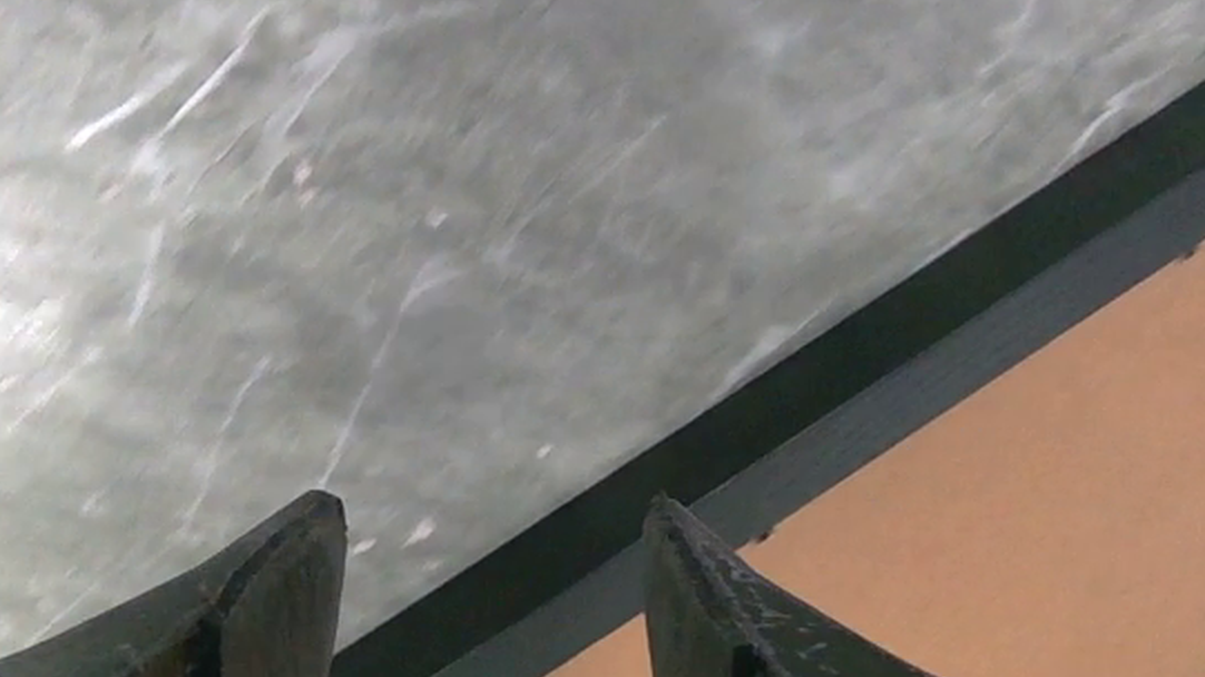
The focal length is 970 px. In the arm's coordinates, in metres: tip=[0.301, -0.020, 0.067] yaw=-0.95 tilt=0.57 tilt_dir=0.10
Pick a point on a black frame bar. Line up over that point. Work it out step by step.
Black frame bar: at (1125, 214)
Where the gripper would land: (416, 375)
Gap right in the image ≈ 0.161 m
Gap up in the image ≈ 0.029 m
Image right, in the arm's axes = (cos(yaw), sin(yaw)) = (cos(-0.95), sin(-0.95)) = (0.582, -0.813)
Image up, in the arm's axes = (-sin(yaw), cos(yaw)) = (0.813, 0.582)
Move = gap right · image right + gap up · image up = 0.161 · (0.582, -0.813) + 0.029 · (0.813, 0.582) = (0.117, -0.114) m
Target = tip + move = (0.301, -0.020) + (0.117, -0.114) = (0.418, -0.134) m
Length of the move = √(0.117² + (-0.114)²) = 0.163 m
Lined up already (within 0.02 m)? 0.163 ≥ 0.02, so no
